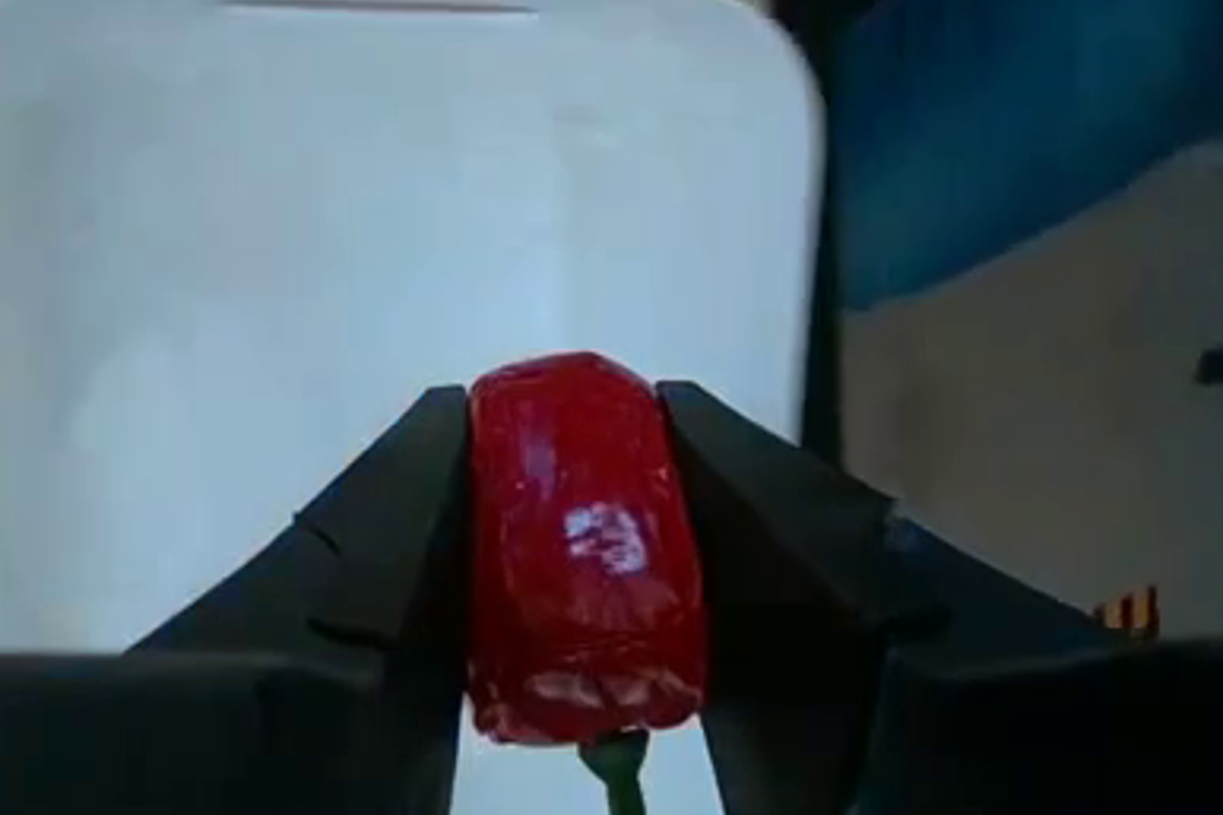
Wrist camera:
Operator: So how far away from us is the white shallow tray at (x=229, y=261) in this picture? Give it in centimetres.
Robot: 22.9 cm
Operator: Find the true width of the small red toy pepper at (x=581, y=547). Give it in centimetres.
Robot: 1.9 cm
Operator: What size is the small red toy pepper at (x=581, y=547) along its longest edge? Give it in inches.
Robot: 1.4 in
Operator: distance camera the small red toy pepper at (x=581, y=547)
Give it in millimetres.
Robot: 82 mm
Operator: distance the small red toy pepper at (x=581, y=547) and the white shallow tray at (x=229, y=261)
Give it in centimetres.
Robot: 16.0 cm
